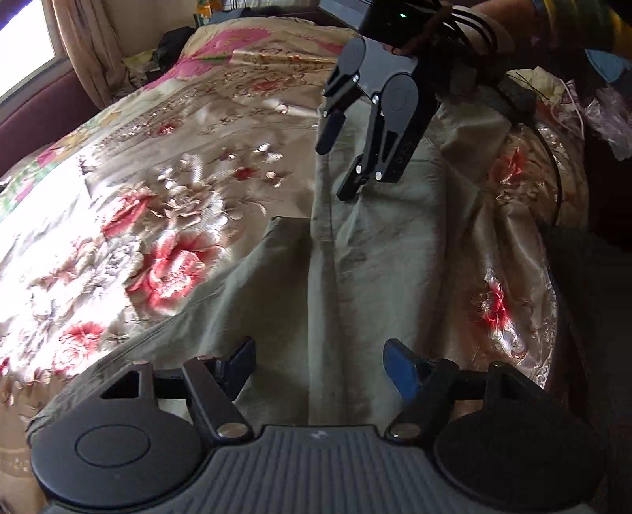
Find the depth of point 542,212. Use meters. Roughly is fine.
0.27 metres

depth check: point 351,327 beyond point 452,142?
no

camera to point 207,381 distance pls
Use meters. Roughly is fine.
0.08 metres

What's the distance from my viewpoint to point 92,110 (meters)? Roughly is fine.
1.27 metres

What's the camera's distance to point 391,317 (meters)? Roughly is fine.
0.18 metres

